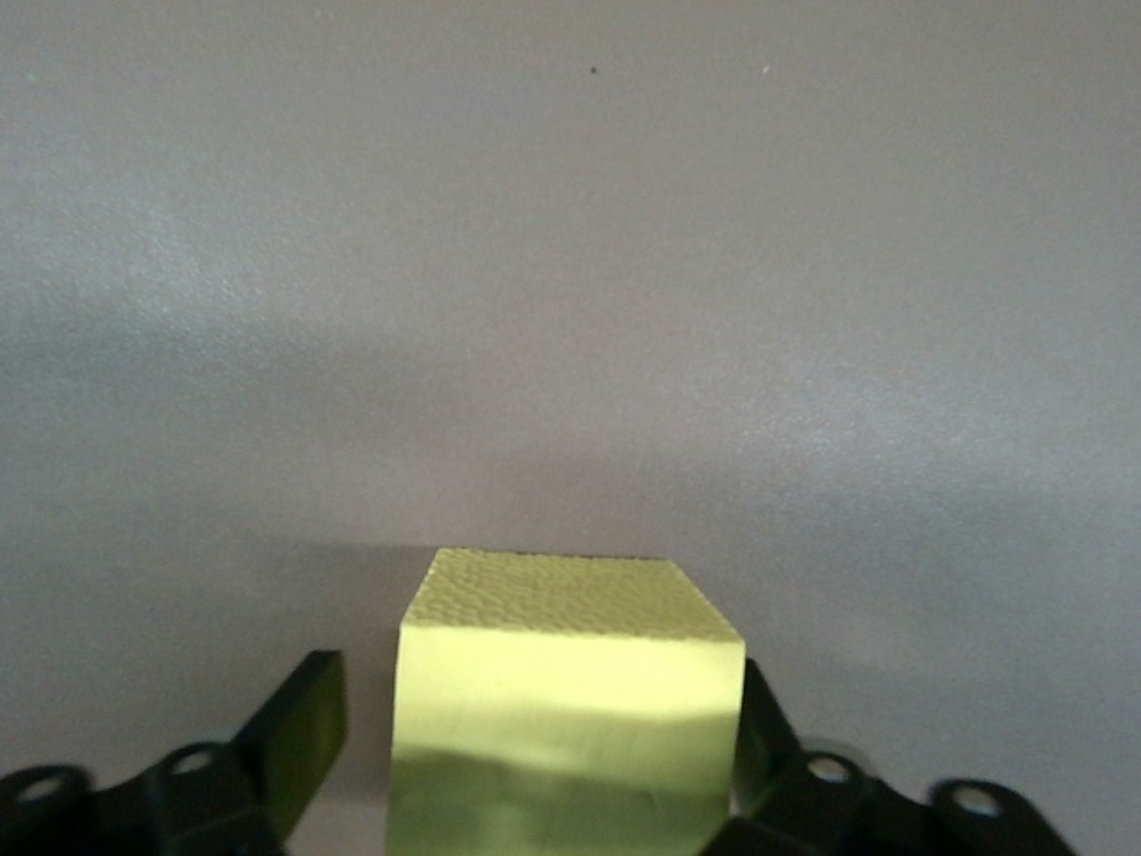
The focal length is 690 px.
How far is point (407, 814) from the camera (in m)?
0.11
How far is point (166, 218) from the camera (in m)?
0.17
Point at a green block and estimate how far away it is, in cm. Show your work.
Pixel: (567, 687)
Edges: (396, 700), (736, 719)
Size in pixels = √((736 − 396)² + (719 − 700)²) = 341 px
True size ≈ 5.8 cm
Depth = focal length × true size / size in pixels = 690 × 5.8 / 341 = 11.7 cm
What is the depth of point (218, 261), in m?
0.17
